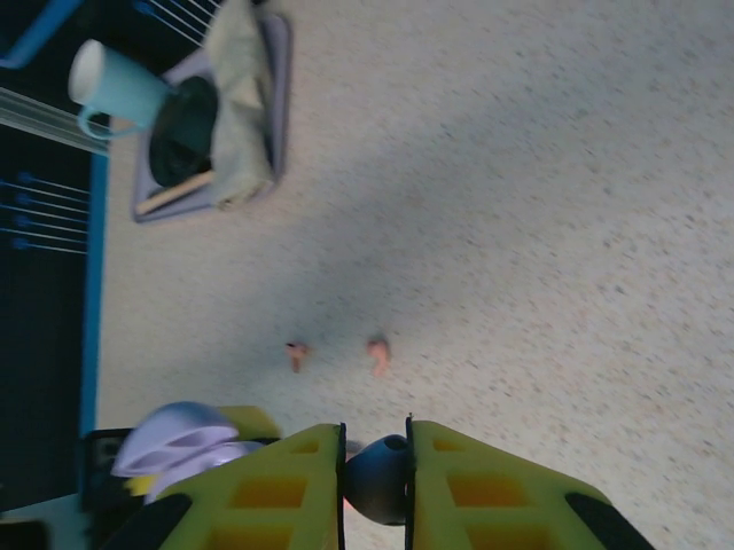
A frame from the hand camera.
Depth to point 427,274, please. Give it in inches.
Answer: around 14.8in
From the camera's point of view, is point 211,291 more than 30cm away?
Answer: yes
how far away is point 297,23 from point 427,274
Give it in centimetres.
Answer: around 34.5cm
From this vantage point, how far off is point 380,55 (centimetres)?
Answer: around 43.4cm
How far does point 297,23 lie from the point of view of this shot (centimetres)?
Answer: around 51.1cm
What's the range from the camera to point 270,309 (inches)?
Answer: around 18.9in
